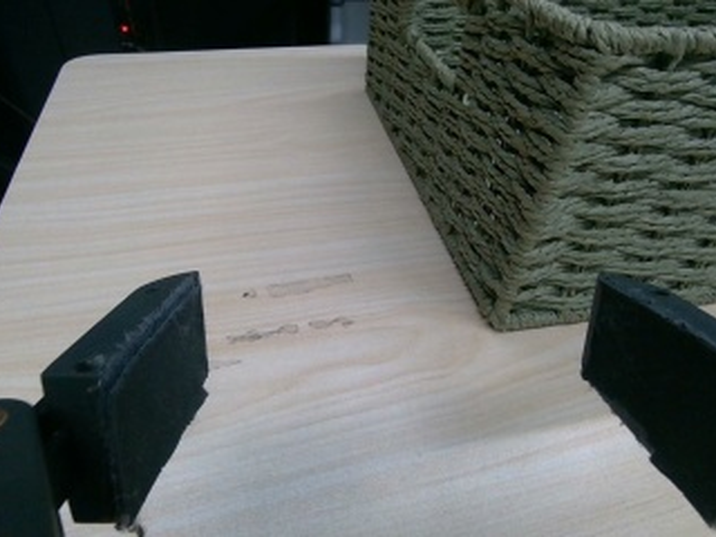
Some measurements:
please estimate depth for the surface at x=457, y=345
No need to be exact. 21 centimeters
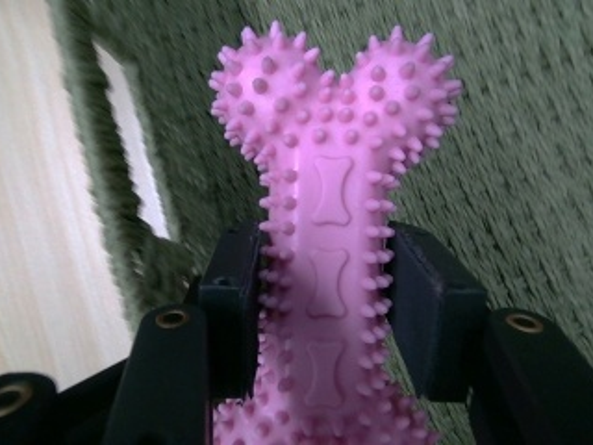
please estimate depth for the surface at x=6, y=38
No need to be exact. 26 centimeters
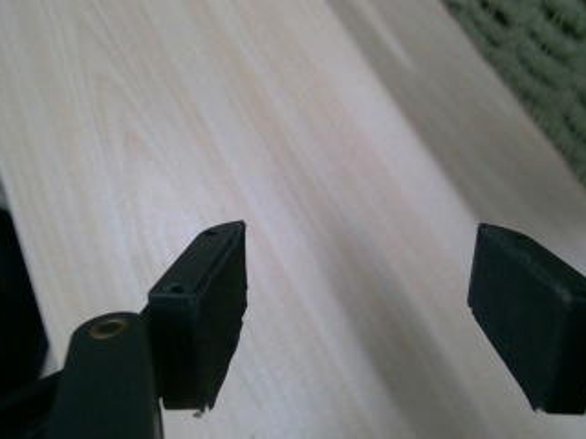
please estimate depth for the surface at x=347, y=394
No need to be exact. 15 centimeters
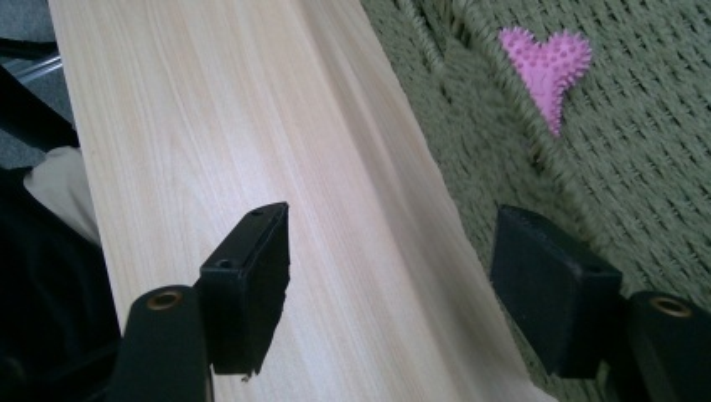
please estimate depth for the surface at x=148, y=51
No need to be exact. 28 centimeters
